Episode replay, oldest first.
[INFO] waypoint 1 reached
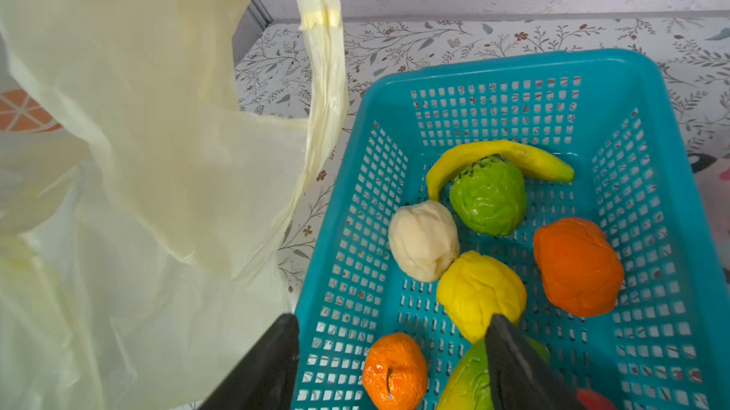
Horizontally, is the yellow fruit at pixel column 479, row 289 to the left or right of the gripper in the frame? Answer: Right
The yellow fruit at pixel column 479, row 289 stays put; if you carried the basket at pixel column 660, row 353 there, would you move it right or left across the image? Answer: Left
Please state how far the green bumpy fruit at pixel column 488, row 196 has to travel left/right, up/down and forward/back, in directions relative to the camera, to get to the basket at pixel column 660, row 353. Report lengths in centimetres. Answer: 8.3 cm to the right, 8.4 cm down and 8.0 cm back
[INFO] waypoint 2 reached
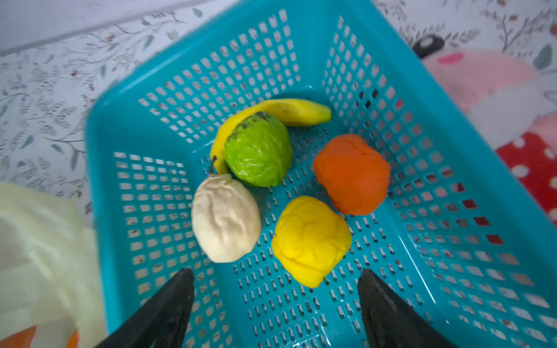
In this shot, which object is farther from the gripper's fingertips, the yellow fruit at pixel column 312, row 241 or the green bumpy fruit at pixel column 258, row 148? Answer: The green bumpy fruit
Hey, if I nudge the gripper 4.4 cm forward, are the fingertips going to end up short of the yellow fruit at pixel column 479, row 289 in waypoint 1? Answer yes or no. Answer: Yes
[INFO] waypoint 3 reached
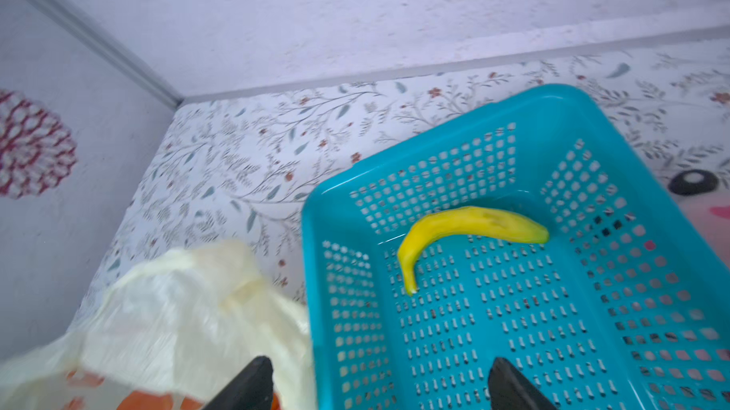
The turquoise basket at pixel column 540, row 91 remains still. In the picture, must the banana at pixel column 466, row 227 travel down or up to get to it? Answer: Up
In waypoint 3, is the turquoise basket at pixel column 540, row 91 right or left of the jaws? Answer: Right
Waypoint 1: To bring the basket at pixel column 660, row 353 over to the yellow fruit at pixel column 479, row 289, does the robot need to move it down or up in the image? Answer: Up
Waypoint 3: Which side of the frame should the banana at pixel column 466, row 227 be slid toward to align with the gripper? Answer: Left
